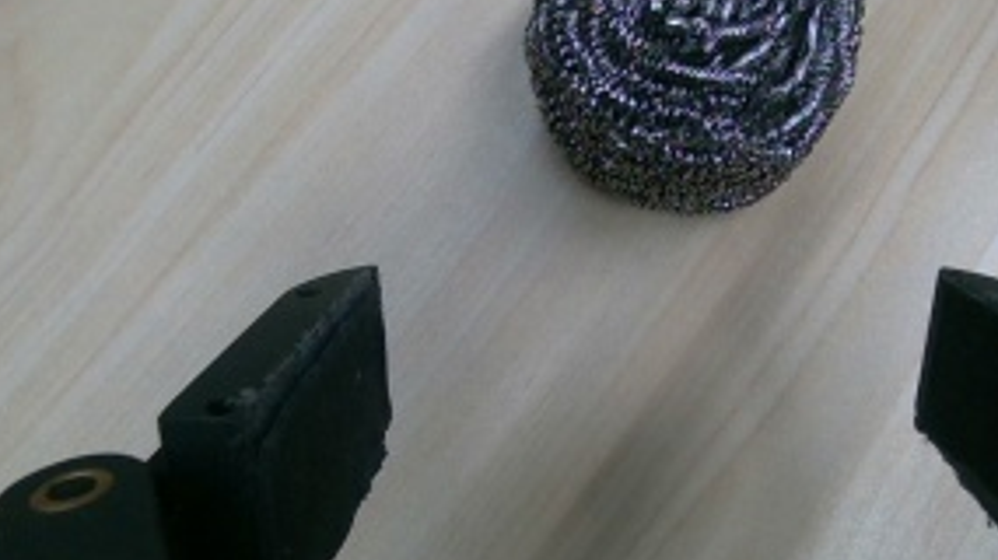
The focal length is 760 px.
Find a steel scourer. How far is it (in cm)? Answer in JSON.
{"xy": [698, 36], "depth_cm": 11.7}
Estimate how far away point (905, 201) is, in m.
0.153
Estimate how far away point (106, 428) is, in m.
0.142
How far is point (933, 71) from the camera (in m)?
0.161
